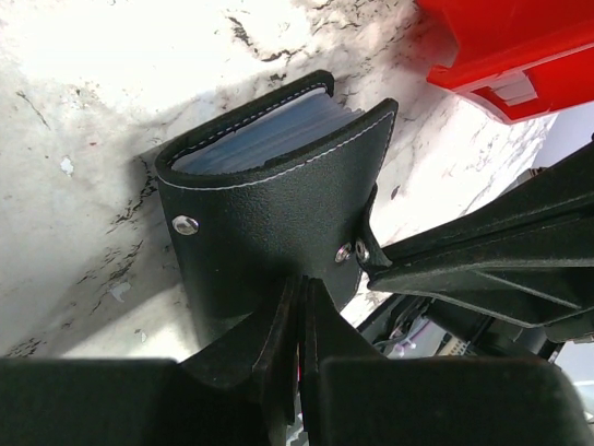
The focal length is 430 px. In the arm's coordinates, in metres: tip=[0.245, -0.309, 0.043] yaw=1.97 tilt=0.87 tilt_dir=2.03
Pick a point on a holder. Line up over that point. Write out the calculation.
Holder: pixel (546, 21)
Where the gripper would land: (244, 246)
Offset right in the image ~ 0.087 m
Offset up in the image ~ 0.071 m
Image right, in the arm's axes = (cos(yaw), sin(yaw)) = (cos(1.97), sin(1.97)) = (-0.389, 0.921)
Image up, in the arm's axes = (-sin(yaw), cos(yaw)) = (-0.921, -0.389)
Move = offset right * image right + offset up * image up = 0.087 * (-0.389, 0.921) + 0.071 * (-0.921, -0.389) = (-0.099, 0.053) m
New position = tip + move = (0.245, -0.309) + (-0.099, 0.053) = (0.146, -0.256) m
Length of the move = sqrt((-0.099)**2 + 0.053**2) = 0.112 m
Lined up to begin with (within 0.02 m)? 0.112 >= 0.02, so no
